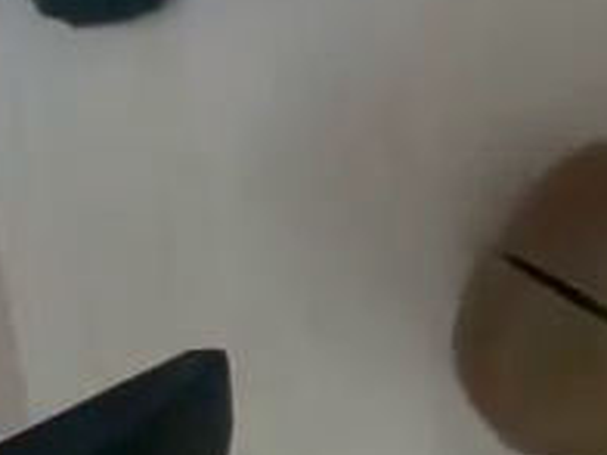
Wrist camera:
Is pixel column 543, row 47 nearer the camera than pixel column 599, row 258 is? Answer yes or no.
no

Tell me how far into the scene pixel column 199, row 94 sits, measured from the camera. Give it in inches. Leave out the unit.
8.7

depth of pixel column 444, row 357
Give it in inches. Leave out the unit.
8.9

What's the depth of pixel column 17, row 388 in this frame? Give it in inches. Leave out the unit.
9.5

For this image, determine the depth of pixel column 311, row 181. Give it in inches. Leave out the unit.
8.7

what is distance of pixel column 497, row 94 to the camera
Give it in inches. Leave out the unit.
8.3

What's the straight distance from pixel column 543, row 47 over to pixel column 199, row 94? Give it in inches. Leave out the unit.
2.9

